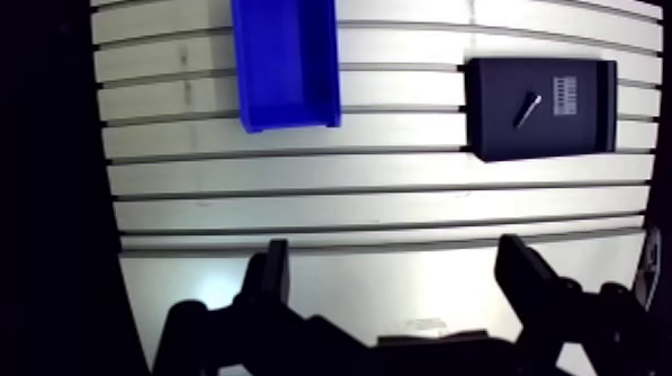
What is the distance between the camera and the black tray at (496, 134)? Approximately 20.2in.
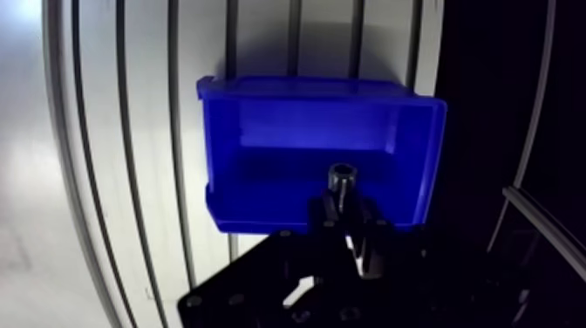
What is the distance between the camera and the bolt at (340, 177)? Approximately 6.5in.
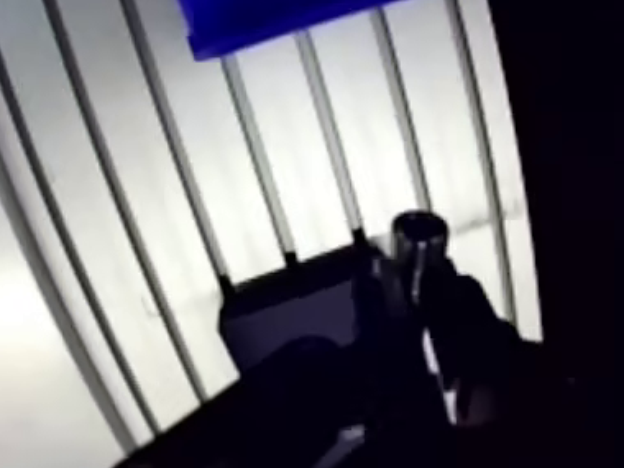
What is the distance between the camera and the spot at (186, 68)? Approximately 15.3in.
